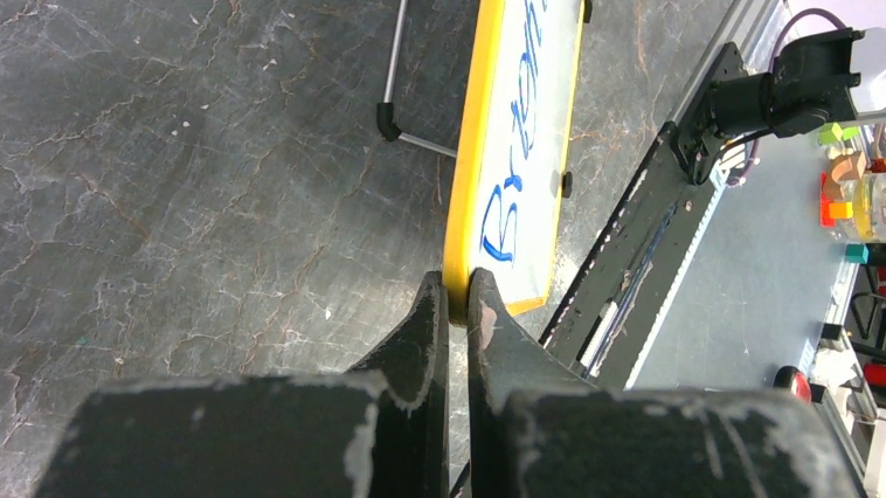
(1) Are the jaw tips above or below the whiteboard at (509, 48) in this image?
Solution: below
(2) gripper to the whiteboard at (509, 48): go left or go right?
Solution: right
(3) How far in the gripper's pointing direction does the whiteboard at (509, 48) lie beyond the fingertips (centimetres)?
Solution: 4.6
